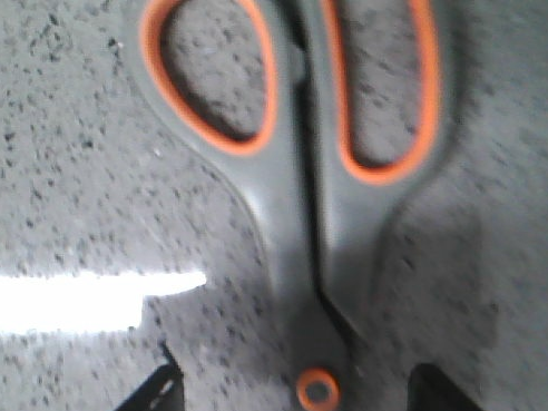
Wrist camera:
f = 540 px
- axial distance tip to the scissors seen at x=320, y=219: 3.2 cm.
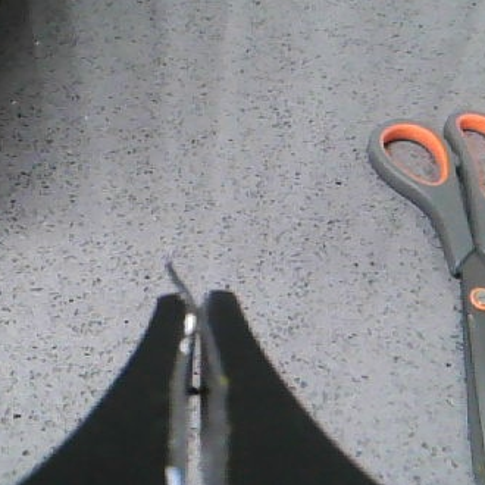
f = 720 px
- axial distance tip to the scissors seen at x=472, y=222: 19.7 cm.
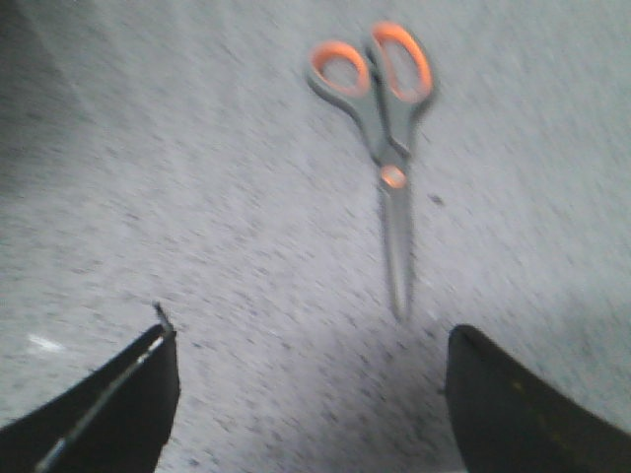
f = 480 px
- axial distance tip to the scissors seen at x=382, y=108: 19.2 cm.
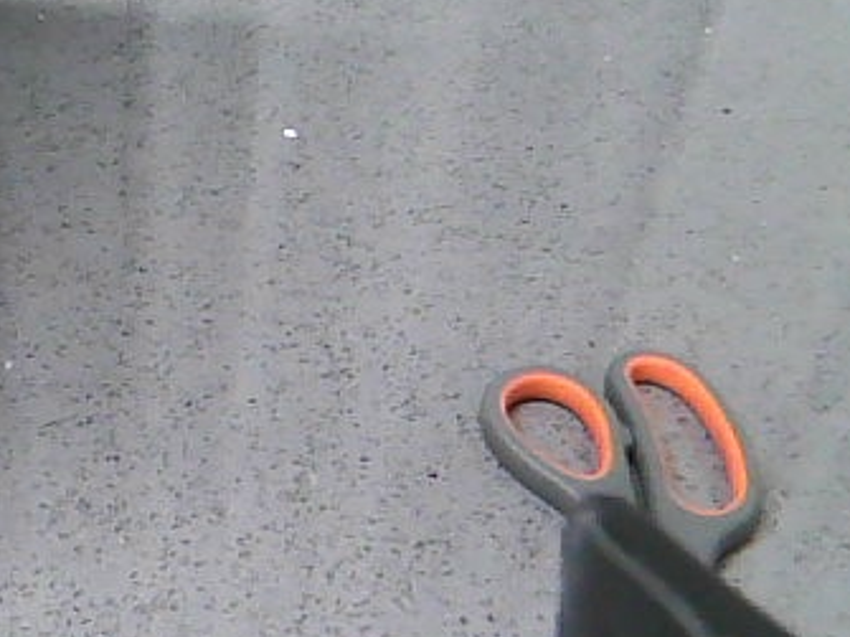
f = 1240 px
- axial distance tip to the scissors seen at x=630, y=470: 21.9 cm.
